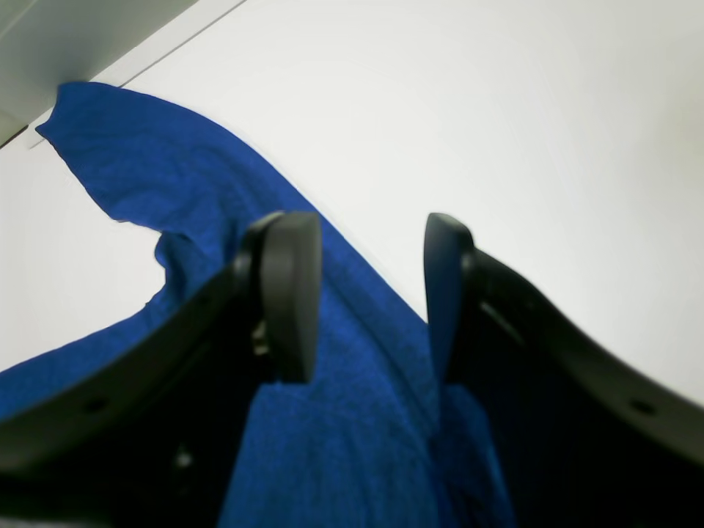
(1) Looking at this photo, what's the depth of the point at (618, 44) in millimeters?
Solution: approx. 226 mm
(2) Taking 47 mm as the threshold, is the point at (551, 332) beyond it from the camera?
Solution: yes
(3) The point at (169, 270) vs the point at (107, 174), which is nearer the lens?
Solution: the point at (169, 270)
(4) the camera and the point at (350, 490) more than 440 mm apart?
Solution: no
